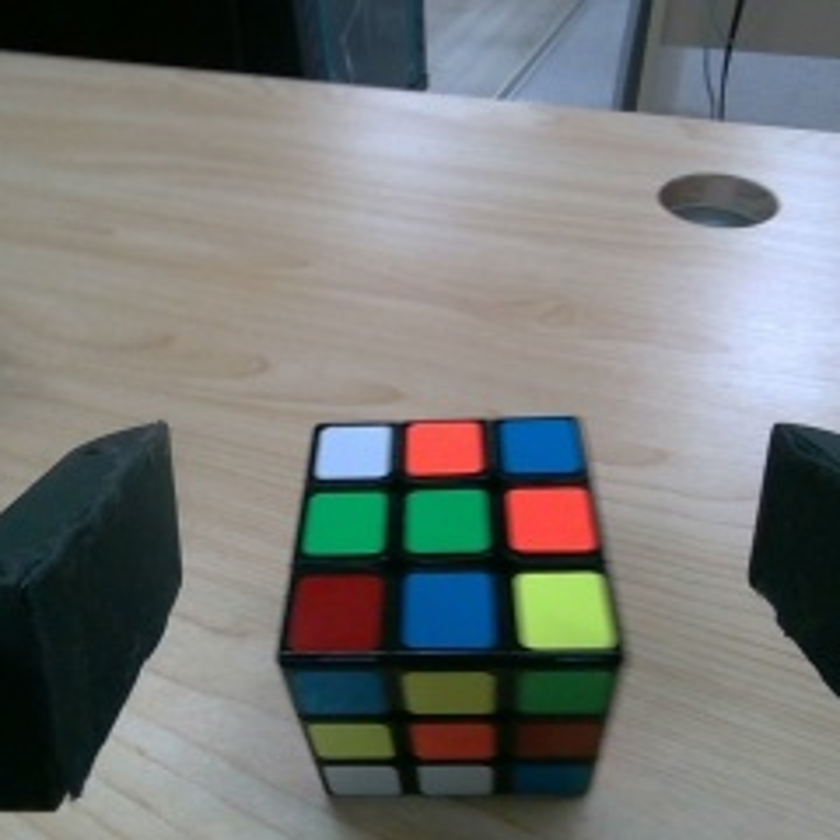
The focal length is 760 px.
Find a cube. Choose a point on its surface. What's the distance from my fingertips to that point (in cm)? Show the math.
Where the fingertips would meet: at (463, 478), depth ~ 11.2 cm
Cube: at (449, 645), depth ~ 12.0 cm
Ahead = object depth - fingertip depth = 12.0 - 11.2 = 0.8 cm
Right of the fingertips ~ -0.1 cm
Down from the fingertips ~ 2.7 cm
Straight-line distance = sqrt(ahead**2 + right**2 + down**2) = sqrt(0.8**2 + (-0.1)**2 + 2.7**2) = 2.8 cm
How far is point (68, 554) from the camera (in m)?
0.07
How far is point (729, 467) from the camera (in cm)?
21.9
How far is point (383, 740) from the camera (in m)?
0.14
